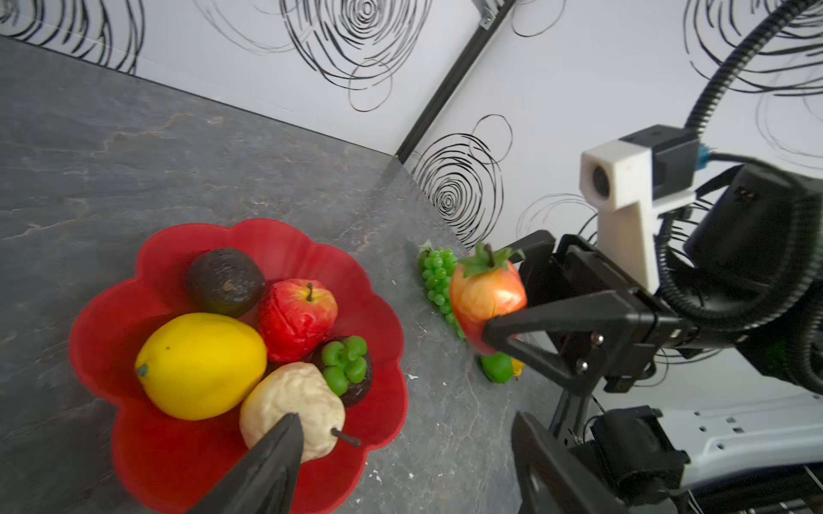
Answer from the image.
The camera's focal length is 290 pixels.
In the direction the gripper is pointing, would moving 13 cm take the fingertips beyond the lime near column 496, row 367?
[1] No [2] Yes
[1] No
camera-relative depth of the mangosteen near column 352, row 369 versus the lime near column 496, row 367: closer or farther?
[1] farther [2] closer
[2] closer
Which way should the gripper move sideways to line up with the mangosteen near column 352, row 369, left or right?
[1] left [2] right
[1] left
Could you check if the lime near column 496, row 367 is to the left or right of the mangosteen near column 352, row 369 in this image?
[1] left [2] right
[2] right
